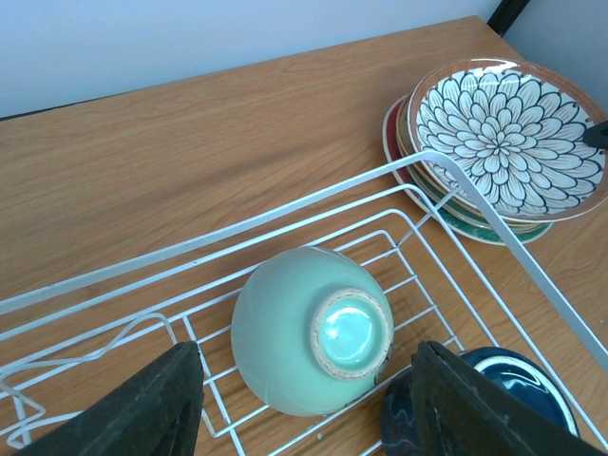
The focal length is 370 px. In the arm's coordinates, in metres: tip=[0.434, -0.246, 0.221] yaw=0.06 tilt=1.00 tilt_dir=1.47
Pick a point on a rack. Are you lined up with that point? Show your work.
Rack: at (378, 247)
Going straight down, the gripper lands at: (241, 421)
Gap right in the picture ≈ 0.120 m
Gap up in the picture ≈ 0.154 m
Picture right, in the arm's axes = (cos(yaw), sin(yaw)) = (cos(0.06), sin(0.06)) = (0.998, 0.060)
Picture up, in the arm's axes = (-sin(yaw), cos(yaw)) = (-0.060, 0.998)
Move = gap right × picture right + gap up × picture up = 0.120 × (0.998, 0.060) + 0.154 × (-0.060, 0.998) = (0.111, 0.161) m
New position = tip + move = (0.434, -0.246) + (0.111, 0.161) = (0.545, -0.085) m
Distance to move = √(0.111² + 0.161²) = 0.196 m
Lined up (within 0.02 m)? 0.196 ≥ 0.02, so no
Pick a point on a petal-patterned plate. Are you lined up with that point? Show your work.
Petal-patterned plate: at (509, 119)
Going straight down, the gripper lands at: (241, 421)
Gap right in the picture ≈ 0.263 m
Gap up in the picture ≈ 0.295 m
Picture right, in the arm's axes = (cos(yaw), sin(yaw)) = (cos(0.06), sin(0.06)) = (0.998, 0.060)
Picture up, in the arm's axes = (-sin(yaw), cos(yaw)) = (-0.060, 0.998)
Move = gap right × picture right + gap up × picture up = 0.263 × (0.998, 0.060) + 0.295 × (-0.060, 0.998) = (0.245, 0.310) m
New position = tip + move = (0.434, -0.246) + (0.245, 0.310) = (0.679, 0.064) m
Distance to move = √(0.245² + 0.310²) = 0.395 m
Lined up (within 0.02 m)? 0.395 ≥ 0.02, so no
